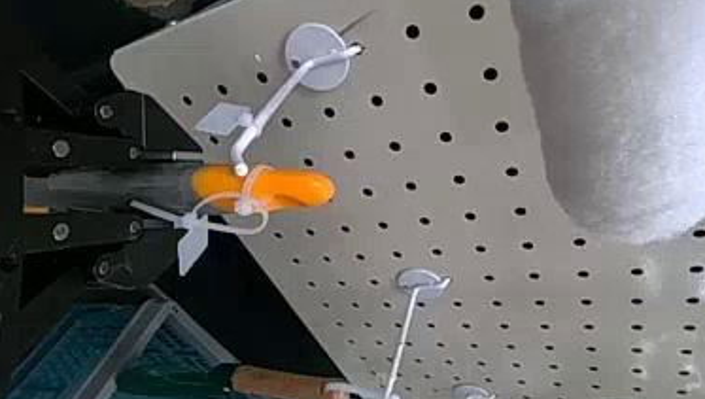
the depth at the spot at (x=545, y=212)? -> 23cm
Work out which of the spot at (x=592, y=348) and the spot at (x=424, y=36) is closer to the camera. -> the spot at (x=424, y=36)
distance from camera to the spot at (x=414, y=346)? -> 37cm
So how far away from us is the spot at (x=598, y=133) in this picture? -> 8cm
